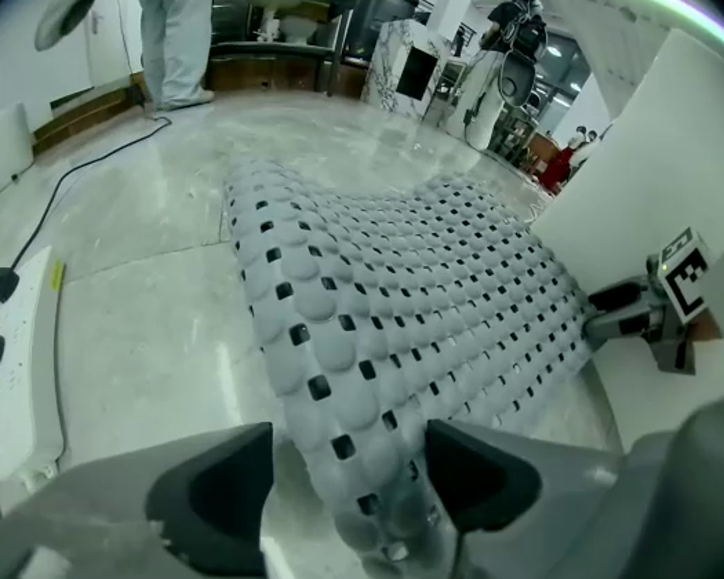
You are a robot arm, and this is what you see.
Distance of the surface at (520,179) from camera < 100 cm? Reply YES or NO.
NO

